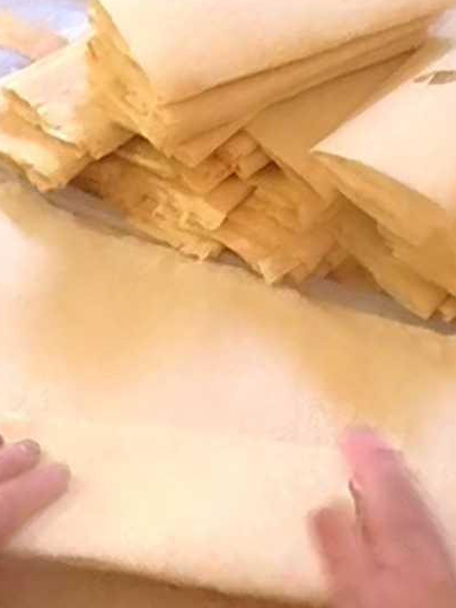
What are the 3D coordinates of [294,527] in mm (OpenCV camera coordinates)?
(38, 127, 396)

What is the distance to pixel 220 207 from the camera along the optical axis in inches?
21.55

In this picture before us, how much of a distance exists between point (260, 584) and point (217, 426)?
0.118 metres

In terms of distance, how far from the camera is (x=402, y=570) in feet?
1.134

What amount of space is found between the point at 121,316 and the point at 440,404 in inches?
9.41

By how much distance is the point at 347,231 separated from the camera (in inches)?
21.33

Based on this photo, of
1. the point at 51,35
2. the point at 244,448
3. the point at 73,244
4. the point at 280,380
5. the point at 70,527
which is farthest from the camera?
the point at 51,35

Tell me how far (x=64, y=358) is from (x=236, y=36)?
254 mm

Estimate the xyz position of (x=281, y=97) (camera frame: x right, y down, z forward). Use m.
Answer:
(0.041, -0.154, 0.527)

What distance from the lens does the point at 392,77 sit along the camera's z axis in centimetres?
55.0

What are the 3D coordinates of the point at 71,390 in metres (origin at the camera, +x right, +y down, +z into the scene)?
(-0.102, 0.057, 0.471)

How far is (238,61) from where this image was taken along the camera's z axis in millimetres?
496

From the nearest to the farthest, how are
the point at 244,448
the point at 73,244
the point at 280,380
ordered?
the point at 244,448 → the point at 280,380 → the point at 73,244

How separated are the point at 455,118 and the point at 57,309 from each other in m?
0.325

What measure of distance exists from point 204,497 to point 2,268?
0.777 feet

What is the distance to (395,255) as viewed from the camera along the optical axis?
530 millimetres

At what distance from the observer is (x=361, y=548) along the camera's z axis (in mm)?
356

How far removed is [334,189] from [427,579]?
0.283 m

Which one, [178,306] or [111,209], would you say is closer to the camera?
[178,306]

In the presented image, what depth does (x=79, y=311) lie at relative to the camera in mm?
514

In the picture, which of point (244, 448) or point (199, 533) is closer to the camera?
point (199, 533)

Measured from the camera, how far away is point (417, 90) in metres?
0.532

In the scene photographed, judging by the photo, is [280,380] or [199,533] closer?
[199,533]
